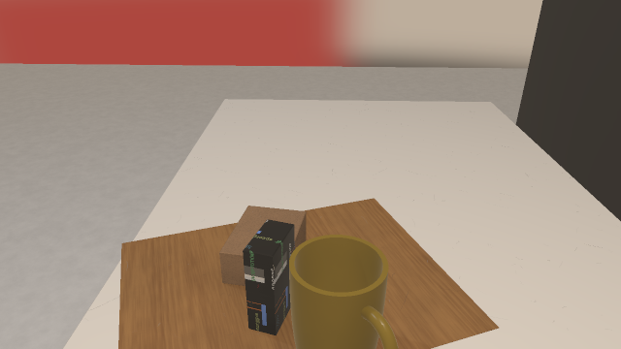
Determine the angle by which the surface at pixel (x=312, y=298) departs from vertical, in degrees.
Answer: 0°.
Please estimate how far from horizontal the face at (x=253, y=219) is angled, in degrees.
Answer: 0°.
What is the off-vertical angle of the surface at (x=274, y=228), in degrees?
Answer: 90°.
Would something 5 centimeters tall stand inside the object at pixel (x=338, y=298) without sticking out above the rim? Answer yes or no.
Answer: Yes.
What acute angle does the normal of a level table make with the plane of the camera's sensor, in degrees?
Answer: 27°.
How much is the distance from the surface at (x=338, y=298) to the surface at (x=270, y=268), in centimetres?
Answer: 8 centimeters.
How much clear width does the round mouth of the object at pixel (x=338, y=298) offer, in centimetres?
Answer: 7 centimeters.
